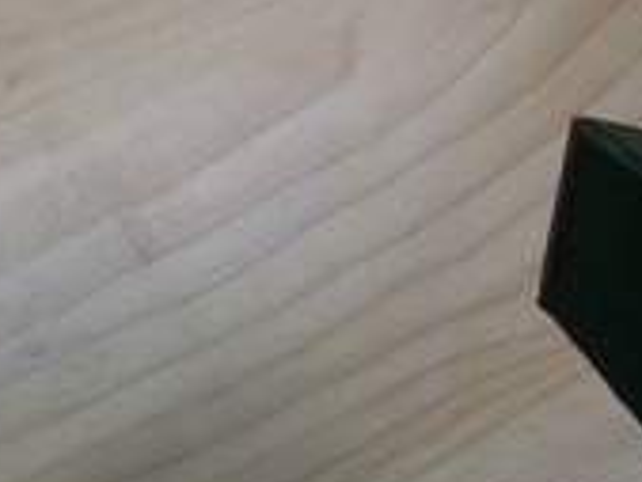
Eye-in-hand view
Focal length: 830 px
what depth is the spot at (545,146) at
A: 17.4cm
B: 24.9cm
A
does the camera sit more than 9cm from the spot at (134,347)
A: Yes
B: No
A
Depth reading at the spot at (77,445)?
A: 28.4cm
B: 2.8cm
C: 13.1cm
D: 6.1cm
C
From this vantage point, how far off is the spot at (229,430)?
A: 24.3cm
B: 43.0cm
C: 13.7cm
C
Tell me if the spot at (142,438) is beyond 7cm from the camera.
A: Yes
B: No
A
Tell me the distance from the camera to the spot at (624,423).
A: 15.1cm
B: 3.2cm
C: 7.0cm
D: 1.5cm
A
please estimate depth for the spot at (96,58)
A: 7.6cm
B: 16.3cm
B
